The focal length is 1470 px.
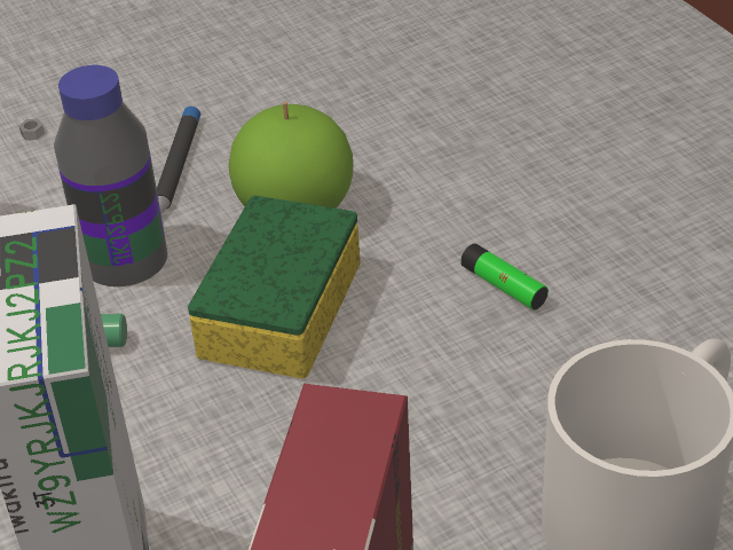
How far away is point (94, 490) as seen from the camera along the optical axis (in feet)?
1.737

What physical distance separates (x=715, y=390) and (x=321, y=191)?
25.8cm

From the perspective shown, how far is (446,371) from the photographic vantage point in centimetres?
73.4

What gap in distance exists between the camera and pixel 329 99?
0.916m

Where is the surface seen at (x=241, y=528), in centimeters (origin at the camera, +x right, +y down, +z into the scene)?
(-5.7, 11.5, 66.6)

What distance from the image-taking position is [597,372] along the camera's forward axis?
64.1 centimetres

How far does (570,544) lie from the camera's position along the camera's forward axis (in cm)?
62.7

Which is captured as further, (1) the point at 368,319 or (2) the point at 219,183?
(2) the point at 219,183

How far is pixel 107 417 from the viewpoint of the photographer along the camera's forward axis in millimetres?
540

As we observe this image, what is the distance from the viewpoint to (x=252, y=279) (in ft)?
2.419

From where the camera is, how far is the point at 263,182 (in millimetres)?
785

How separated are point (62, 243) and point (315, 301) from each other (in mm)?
205

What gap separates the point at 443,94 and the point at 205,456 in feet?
1.042

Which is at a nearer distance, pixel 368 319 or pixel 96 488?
pixel 96 488

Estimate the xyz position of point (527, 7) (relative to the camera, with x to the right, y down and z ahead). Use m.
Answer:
(0.108, -0.179, 0.985)

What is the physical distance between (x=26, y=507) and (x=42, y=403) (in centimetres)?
5.2

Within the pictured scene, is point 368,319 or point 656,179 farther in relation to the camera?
point 656,179

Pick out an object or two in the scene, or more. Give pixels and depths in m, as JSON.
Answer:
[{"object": "bottle", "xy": [109, 178], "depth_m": 0.745}, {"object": "nut", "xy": [31, 128], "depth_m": 0.905}, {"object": "pen", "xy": [176, 157], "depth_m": 0.861}, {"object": "mug", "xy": [644, 431], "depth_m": 0.667}]
